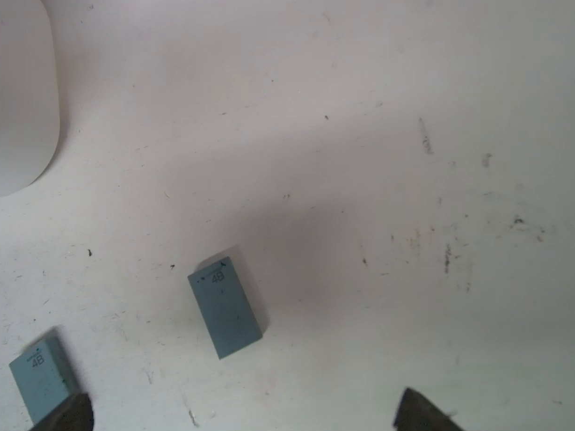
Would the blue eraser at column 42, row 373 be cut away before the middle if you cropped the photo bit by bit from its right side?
no

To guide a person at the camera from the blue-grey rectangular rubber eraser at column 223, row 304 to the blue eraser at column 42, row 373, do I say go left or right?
left

